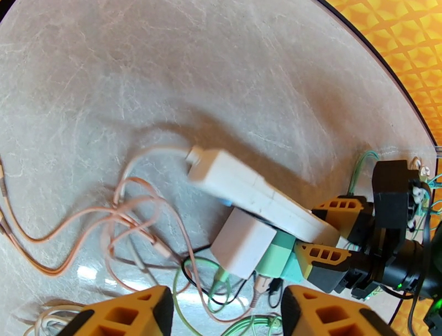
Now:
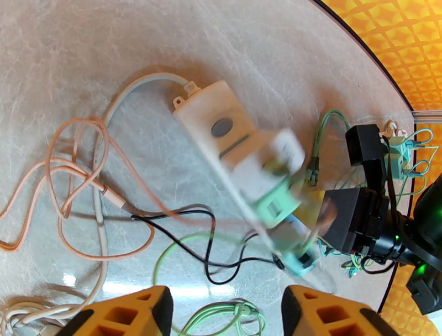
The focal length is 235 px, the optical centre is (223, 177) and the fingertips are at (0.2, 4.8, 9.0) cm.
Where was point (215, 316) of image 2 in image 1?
[250, 327]
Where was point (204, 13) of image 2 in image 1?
[270, 50]
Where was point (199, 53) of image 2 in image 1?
[266, 92]
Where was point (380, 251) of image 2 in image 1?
[392, 281]
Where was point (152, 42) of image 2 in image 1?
[224, 75]
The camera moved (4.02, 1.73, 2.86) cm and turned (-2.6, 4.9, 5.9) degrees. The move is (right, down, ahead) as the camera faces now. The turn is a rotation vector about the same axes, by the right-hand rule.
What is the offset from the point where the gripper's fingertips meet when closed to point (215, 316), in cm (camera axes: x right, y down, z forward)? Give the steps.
Same point in image 1: (250, 327)
Lens distortion: too large to triangulate
Depth by eye ≈ 24.4 cm
Right of the camera ≈ -1.0 cm
Down from the camera ≈ 16.8 cm
Offset = (right, down, depth) - fingertips = (-1.0, 16.8, 24.4) - (0.2, 4.8, 9.0) = (-1.2, 12.0, 15.4) cm
Would the fingertips close on that exact spot? no
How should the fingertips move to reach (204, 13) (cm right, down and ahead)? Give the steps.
Same point in image 1: (270, 50)
Lens distortion: too large to triangulate
Depth by eye ≈ 21.0 cm
Right of the camera ≈ -2.1 cm
Down from the camera ≈ -18.3 cm
Offset = (right, down, depth) - fingertips = (-2.1, -18.3, 21.0) - (0.2, 4.8, 9.0) = (-2.3, -23.1, 12.0) cm
Would the fingertips close on that exact spot? no
